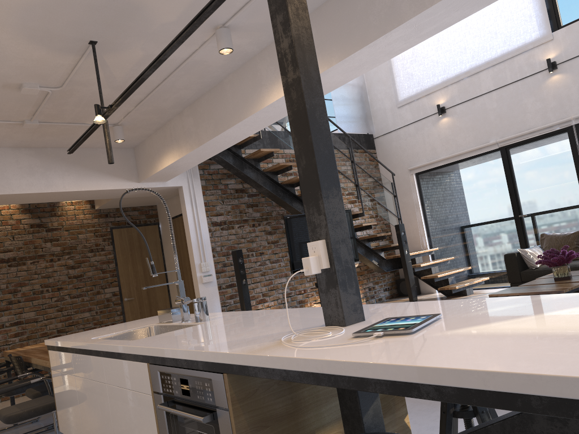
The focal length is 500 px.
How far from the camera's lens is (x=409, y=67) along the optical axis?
8.36 m

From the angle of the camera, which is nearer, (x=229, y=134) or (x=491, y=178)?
(x=229, y=134)

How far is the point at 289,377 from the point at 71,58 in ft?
10.6

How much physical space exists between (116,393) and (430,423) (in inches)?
75.2

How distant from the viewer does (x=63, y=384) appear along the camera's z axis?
3191 mm

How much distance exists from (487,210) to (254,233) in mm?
3532

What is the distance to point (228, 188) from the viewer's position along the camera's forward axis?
23.0ft

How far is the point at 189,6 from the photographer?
321cm

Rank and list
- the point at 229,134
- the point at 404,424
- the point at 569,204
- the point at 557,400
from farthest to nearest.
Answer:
the point at 569,204 > the point at 229,134 > the point at 404,424 > the point at 557,400

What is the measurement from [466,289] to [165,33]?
5.64 meters

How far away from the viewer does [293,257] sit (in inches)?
248

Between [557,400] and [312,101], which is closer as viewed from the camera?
[557,400]

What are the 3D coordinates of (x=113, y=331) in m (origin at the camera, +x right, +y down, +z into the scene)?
(-1.11, 0.67, 3.15)

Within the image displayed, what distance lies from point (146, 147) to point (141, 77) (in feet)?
10.6

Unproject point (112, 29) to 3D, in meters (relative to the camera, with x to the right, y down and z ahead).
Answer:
(-1.18, -1.30, 3.33)

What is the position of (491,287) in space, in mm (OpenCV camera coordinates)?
(3071, 964, 7639)

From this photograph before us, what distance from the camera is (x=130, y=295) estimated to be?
25.2 feet

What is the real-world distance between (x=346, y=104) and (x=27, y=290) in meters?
5.76

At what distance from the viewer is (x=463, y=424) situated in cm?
302

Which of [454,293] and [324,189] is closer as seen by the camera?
[324,189]

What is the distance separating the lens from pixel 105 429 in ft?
8.53

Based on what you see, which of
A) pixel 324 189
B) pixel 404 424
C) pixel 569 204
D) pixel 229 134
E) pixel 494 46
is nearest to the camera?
pixel 324 189

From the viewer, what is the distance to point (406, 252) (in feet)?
24.4
